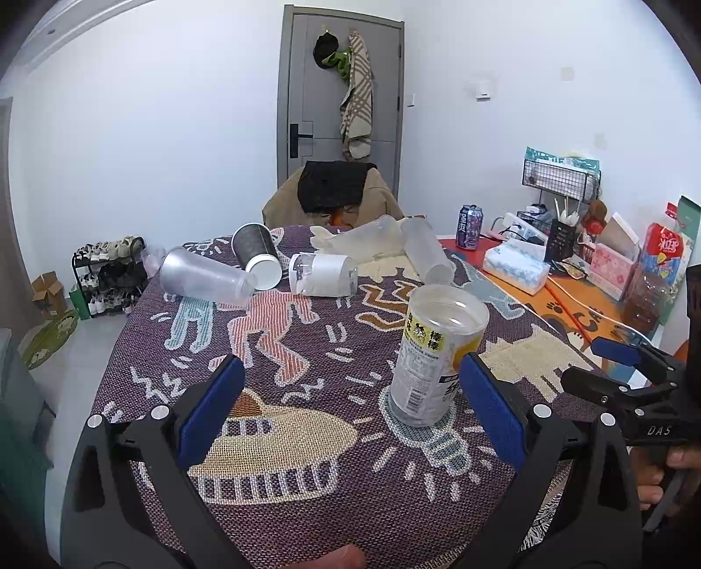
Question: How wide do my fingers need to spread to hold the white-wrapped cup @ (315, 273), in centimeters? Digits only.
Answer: 6.6

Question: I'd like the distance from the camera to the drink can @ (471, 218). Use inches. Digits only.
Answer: 24.9

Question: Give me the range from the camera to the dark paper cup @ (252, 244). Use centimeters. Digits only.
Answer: 45.7

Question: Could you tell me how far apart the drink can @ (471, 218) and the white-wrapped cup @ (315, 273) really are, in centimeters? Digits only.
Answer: 45.3

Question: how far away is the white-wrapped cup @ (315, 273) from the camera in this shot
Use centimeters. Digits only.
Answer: 40.8

